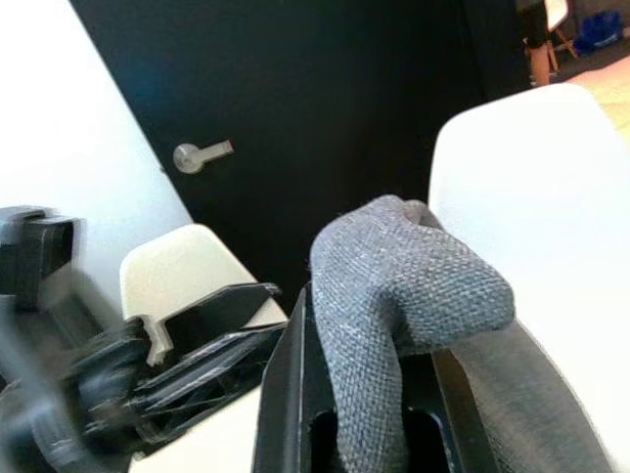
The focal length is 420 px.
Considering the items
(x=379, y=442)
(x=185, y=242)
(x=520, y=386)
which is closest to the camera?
(x=379, y=442)

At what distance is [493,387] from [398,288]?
49mm

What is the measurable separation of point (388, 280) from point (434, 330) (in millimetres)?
10

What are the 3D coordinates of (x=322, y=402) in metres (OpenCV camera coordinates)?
(0.001, 0.026, 0.065)

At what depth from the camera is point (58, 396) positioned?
14.9cm

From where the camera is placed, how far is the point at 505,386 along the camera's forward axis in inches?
3.77

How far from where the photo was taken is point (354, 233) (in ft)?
0.258

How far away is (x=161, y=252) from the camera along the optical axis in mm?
915

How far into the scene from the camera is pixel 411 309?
0.212 feet

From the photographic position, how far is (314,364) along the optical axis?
70 mm

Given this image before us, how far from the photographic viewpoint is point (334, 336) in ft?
0.220

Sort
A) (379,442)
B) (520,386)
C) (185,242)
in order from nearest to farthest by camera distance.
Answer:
(379,442) < (520,386) < (185,242)

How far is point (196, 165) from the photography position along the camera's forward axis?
949 millimetres

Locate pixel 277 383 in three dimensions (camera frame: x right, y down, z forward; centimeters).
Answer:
(-0.6, 2.5, 7.2)

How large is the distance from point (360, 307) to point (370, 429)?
0.018 metres

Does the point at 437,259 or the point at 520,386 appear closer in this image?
the point at 437,259

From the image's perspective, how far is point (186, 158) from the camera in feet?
3.112

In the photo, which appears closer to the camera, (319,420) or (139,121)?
(319,420)

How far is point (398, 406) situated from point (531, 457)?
44 mm

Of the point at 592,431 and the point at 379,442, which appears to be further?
the point at 592,431

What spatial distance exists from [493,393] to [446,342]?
40 millimetres

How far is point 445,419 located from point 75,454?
0.141 m

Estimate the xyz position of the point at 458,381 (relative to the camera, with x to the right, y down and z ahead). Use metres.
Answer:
(0.025, 0.025, 0.072)
